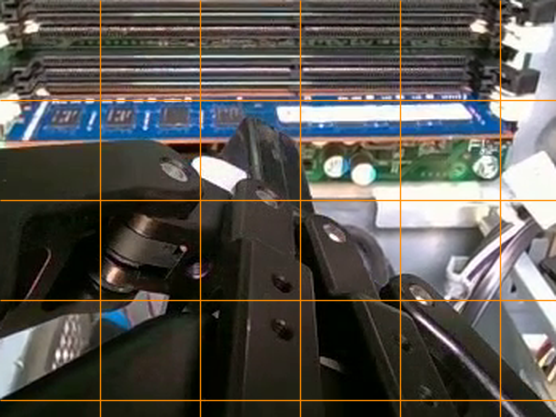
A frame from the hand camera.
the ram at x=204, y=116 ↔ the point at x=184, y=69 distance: 21 mm
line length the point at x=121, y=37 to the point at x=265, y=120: 49 mm
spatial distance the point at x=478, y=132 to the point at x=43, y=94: 123 mm
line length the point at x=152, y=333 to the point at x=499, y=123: 127 mm
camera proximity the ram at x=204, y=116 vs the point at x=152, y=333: The point at x=152, y=333
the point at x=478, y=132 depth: 171 mm
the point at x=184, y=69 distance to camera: 182 mm
